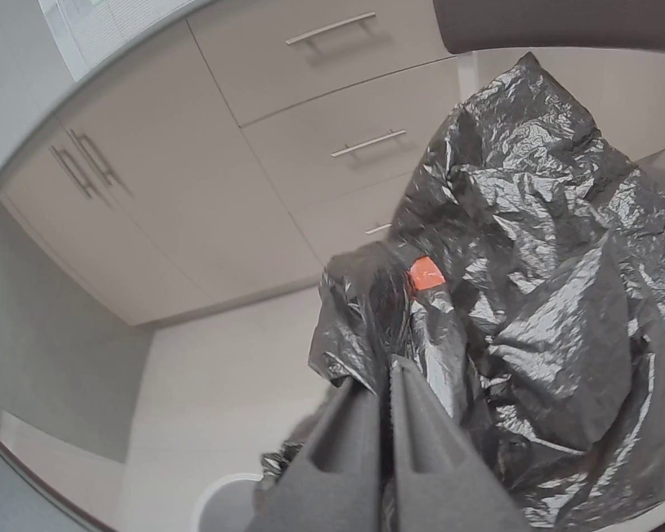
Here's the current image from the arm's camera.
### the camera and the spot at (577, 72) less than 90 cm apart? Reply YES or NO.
YES

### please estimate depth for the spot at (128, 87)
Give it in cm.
~42.8 cm

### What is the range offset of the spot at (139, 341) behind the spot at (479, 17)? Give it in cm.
~77.8 cm

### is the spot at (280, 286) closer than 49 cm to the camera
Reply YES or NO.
NO

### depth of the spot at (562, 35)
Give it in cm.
~20.3 cm

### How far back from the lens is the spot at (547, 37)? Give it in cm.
~21.6 cm

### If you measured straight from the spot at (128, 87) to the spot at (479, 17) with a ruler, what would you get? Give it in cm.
~60.3 cm

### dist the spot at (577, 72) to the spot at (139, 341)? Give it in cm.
~159.1 cm

